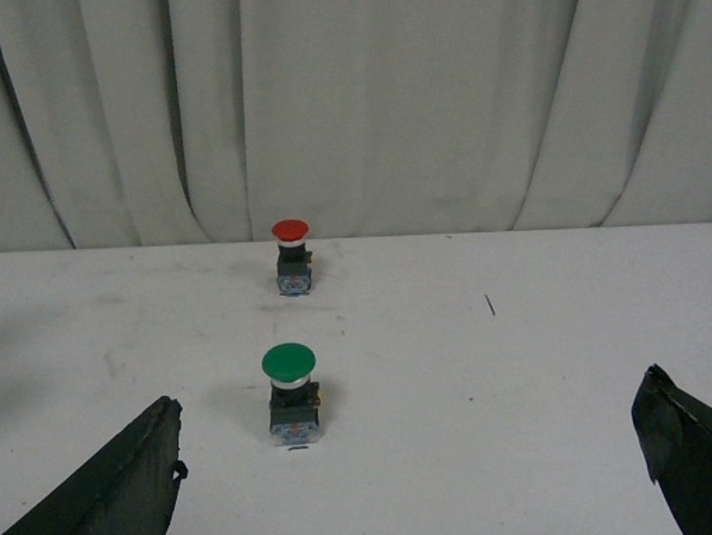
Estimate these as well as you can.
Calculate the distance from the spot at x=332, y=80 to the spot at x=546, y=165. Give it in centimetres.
Close to 27.2 cm.

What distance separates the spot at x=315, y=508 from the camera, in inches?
14.9 in, roughly.

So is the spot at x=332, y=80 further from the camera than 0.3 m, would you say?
yes

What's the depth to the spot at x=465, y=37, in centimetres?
Maybe 57.5 cm.

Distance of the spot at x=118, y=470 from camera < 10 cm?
yes

